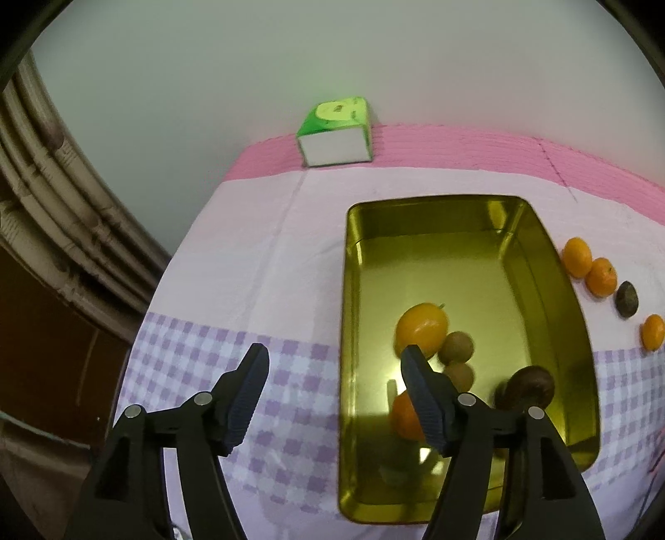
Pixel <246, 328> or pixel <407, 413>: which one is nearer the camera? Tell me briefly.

Pixel <407, 413>, by the look of it.

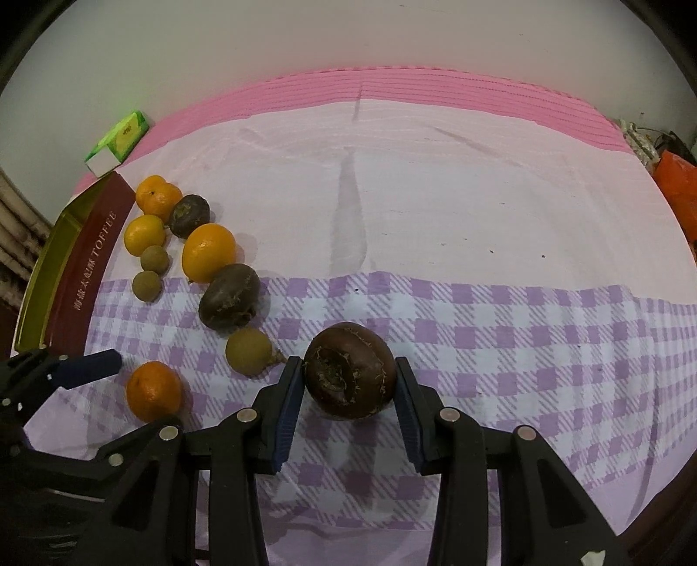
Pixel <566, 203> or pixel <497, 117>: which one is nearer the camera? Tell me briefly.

Pixel <566, 203>, by the look of it.

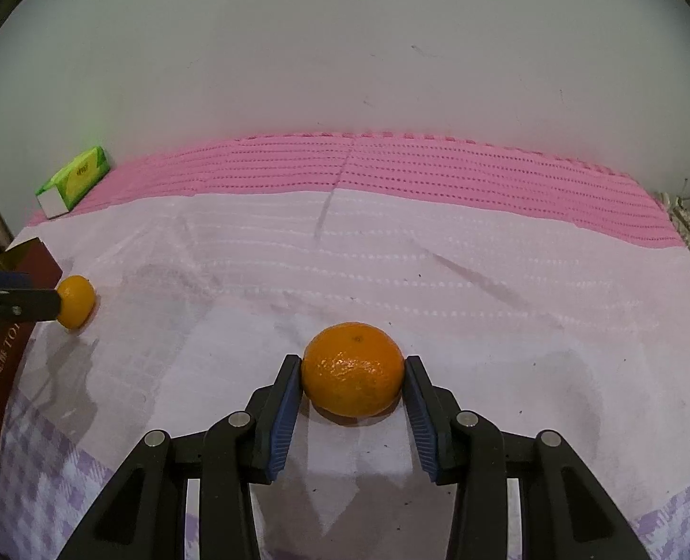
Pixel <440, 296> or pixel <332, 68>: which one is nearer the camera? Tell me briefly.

Pixel <440, 296>, by the look of it.

